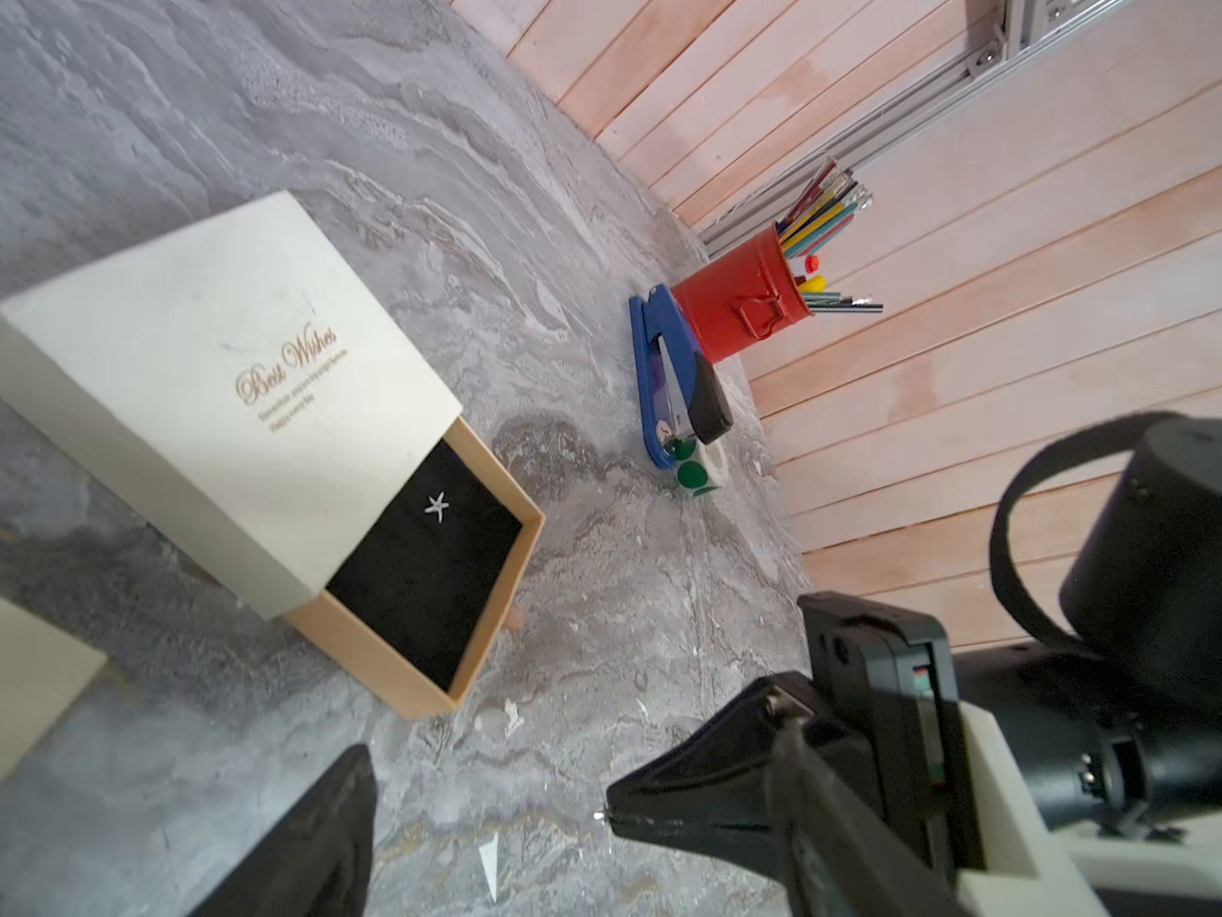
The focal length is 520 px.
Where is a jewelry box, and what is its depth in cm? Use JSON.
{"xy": [207, 393], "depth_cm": 13.6}
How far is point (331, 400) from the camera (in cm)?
16.3
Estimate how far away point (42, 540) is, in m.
0.130
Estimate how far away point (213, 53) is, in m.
0.211
